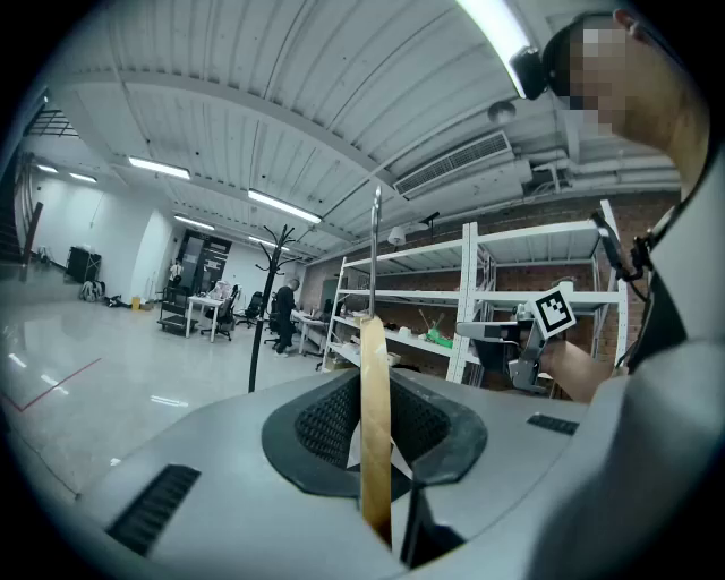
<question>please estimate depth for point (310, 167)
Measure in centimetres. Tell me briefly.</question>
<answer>From where the picture was taken, point (310, 167) is about 198.1cm away.</answer>
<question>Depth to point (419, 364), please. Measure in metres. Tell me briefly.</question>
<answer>Measured from the camera, point (419, 364) is 1.986m away.</answer>
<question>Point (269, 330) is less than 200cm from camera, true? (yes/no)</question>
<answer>no</answer>
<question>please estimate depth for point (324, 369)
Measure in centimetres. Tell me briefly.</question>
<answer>Point (324, 369) appears at a camera distance of 252.8cm.</answer>
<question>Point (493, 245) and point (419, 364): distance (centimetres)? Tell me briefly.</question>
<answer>The distance from point (493, 245) to point (419, 364) is 158.3cm.</answer>
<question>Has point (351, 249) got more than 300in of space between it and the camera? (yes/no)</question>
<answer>no</answer>
